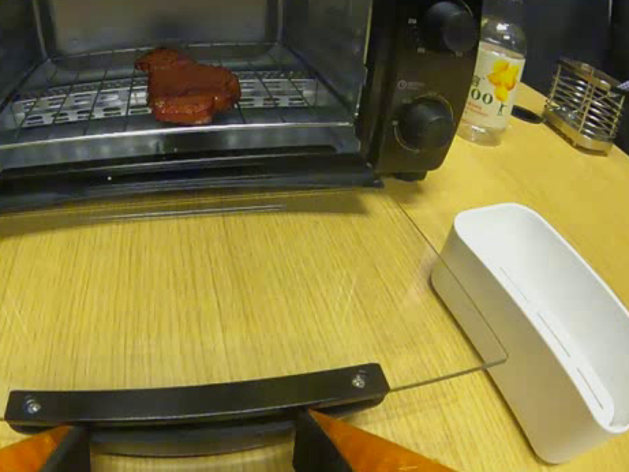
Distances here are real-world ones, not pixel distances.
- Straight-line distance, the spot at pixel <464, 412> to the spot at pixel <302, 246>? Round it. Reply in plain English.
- Approximately 13 centimeters.
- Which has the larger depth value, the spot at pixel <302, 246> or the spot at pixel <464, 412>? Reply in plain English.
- I think the spot at pixel <302, 246>.
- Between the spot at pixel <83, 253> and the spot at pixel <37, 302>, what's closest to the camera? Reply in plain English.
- Should be the spot at pixel <37, 302>.
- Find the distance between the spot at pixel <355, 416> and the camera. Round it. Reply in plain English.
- I'd estimate 17 centimeters.
